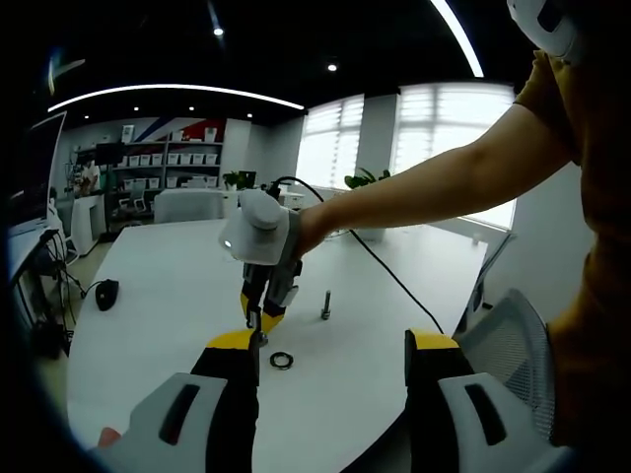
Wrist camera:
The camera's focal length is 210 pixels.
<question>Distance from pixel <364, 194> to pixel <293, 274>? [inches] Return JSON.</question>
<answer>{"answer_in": 5.3}</answer>
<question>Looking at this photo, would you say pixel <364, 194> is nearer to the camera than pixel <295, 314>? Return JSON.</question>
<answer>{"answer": true}</answer>
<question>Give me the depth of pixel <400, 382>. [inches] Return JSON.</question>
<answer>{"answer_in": 9.5}</answer>
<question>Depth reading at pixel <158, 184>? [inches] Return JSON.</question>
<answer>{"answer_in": 128.4}</answer>
